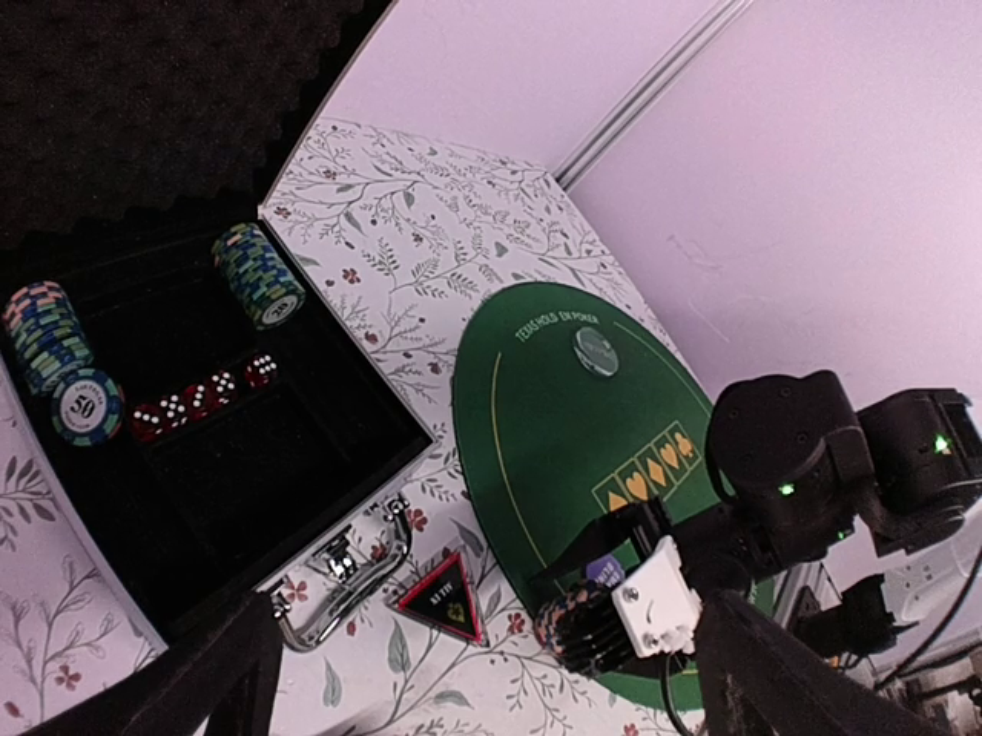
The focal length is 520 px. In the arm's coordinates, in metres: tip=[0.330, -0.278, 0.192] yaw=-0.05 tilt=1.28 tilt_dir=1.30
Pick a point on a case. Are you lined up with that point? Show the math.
Case: at (158, 115)
Spot straight below the gripper: (259, 684)
Gap right in the image: about -0.154 m
Gap up in the image: about 0.201 m
Image right, in the arm's axes = (cos(yaw), sin(yaw)) = (cos(-0.05), sin(-0.05)) = (0.999, -0.050)
Image up, in the arm's axes = (-sin(yaw), cos(yaw)) = (0.050, 0.999)
Move = gap right * image right + gap up * image up = -0.154 * (0.999, -0.050) + 0.201 * (0.050, 0.999) = (-0.144, 0.208) m
Target = tip + move = (0.330, -0.278) + (-0.144, 0.208) = (0.186, -0.070) m
Length of the move = sqrt((-0.144)^2 + 0.208^2) = 0.253 m
Lined up (within 0.02 m)? 0.253 >= 0.02, so no
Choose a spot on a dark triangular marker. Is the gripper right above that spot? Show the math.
Dark triangular marker: at (438, 601)
Spot straight below the gripper: (259, 684)
Gap right in the image: about 0.096 m
Gap up in the image: about 0.067 m
Image right, in the arm's axes = (cos(yaw), sin(yaw)) = (cos(-0.05), sin(-0.05)) = (0.999, -0.050)
Image up, in the arm's axes = (-sin(yaw), cos(yaw)) = (0.050, 0.999)
Move = gap right * image right + gap up * image up = 0.096 * (0.999, -0.050) + 0.067 * (0.050, 0.999) = (0.099, 0.062) m
Target = tip + move = (0.330, -0.278) + (0.099, 0.062) = (0.429, -0.216) m
Length of the move = sqrt(0.099^2 + 0.062^2) = 0.117 m
Lined up (within 0.02 m)? 0.117 >= 0.02, so no
